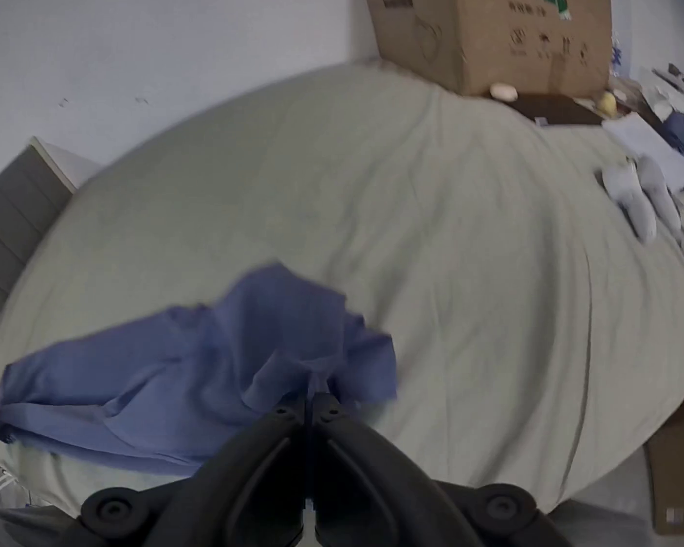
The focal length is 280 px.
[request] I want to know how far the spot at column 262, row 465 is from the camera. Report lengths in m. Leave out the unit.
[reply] 0.061
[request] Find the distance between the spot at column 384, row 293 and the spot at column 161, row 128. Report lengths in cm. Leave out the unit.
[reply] 117.2
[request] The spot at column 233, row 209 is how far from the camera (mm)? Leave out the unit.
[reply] 354
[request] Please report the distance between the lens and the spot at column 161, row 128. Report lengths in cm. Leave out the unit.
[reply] 87.3
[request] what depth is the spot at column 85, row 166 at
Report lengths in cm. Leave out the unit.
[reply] 84.7
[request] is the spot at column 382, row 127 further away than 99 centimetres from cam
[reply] No.
